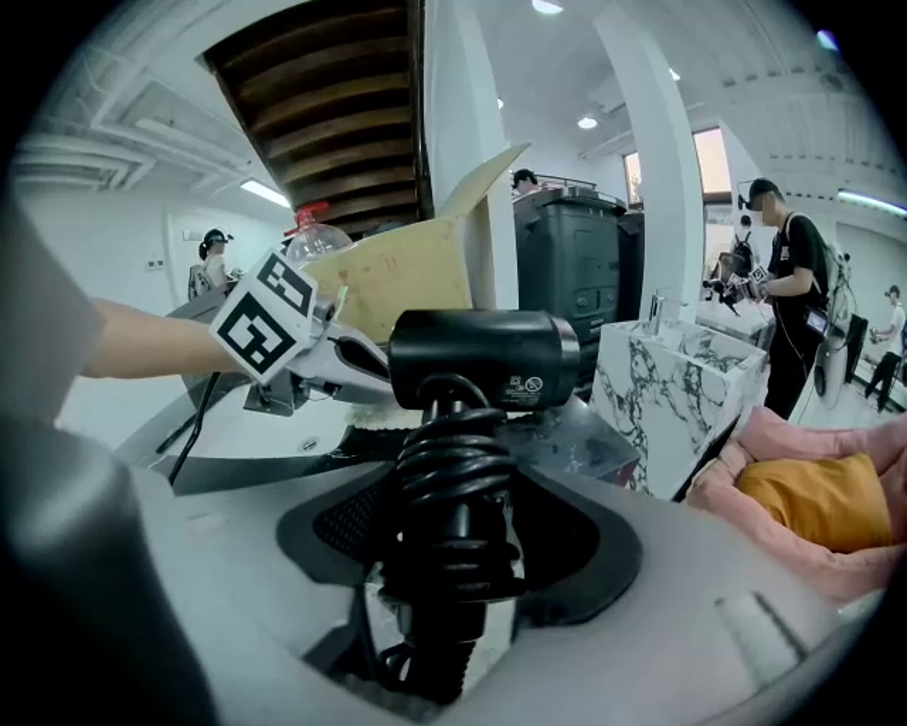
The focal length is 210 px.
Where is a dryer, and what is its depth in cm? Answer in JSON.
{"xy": [482, 358], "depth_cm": 12.3}
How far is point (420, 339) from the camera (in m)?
0.125
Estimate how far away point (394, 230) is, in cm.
42.9
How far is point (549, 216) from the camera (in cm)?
74.2
